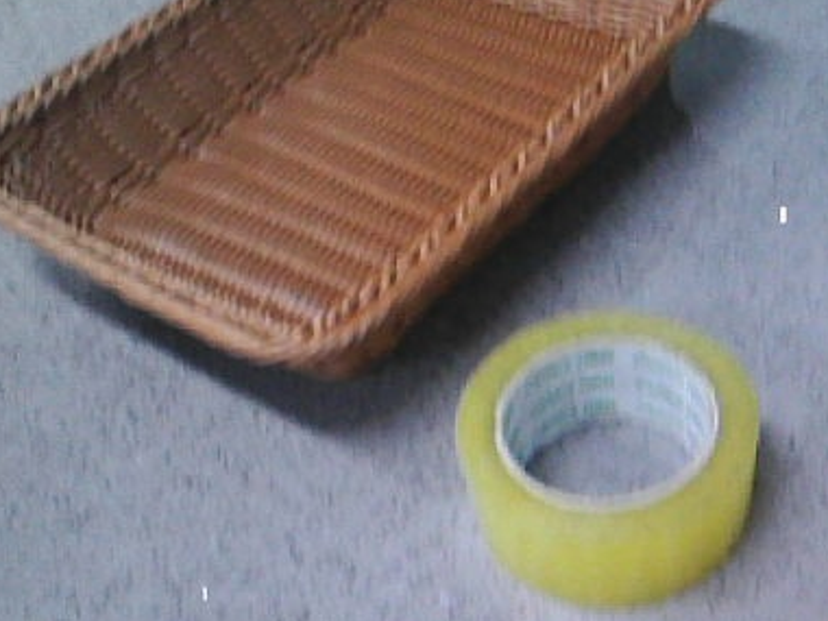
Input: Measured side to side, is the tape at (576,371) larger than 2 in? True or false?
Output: true
